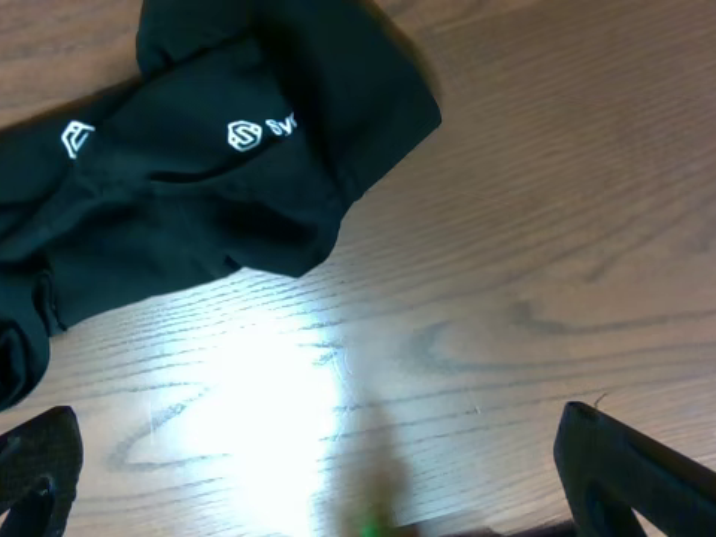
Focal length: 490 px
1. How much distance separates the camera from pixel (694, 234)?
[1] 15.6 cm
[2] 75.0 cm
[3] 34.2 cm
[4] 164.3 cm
[3]
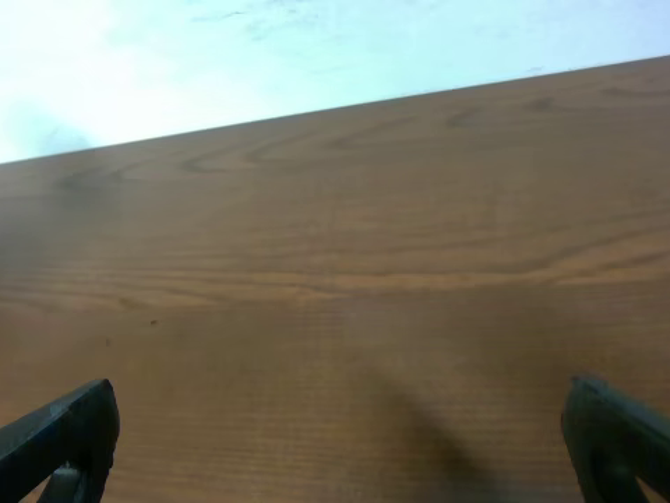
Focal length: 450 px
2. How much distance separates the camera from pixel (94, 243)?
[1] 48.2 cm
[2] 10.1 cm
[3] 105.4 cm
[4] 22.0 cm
[1]
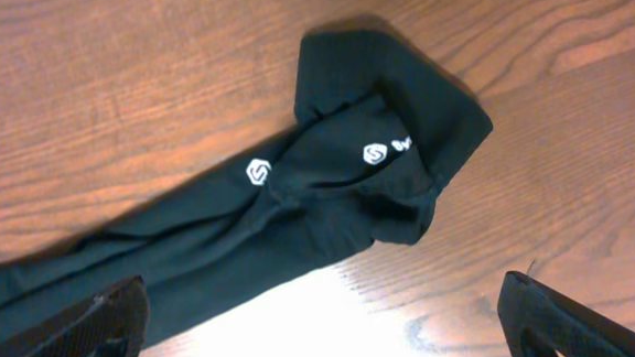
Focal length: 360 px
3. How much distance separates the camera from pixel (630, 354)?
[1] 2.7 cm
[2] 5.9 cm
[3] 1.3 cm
[2]
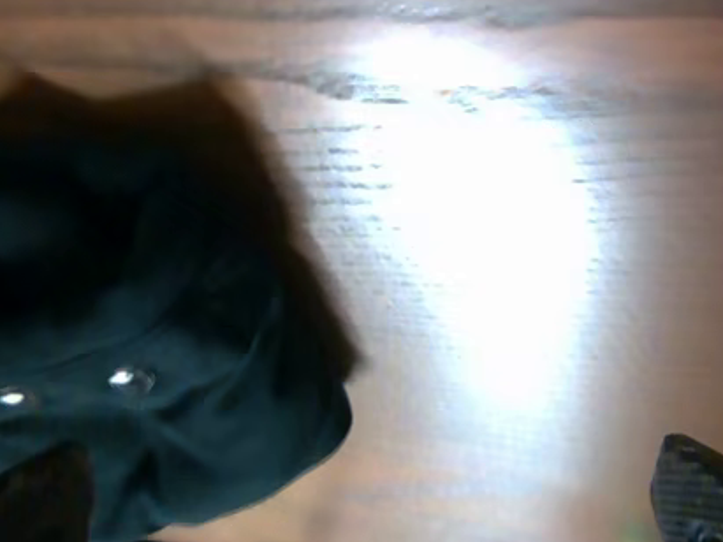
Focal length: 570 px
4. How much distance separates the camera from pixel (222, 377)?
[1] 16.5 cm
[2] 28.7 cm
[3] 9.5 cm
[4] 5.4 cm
[1]
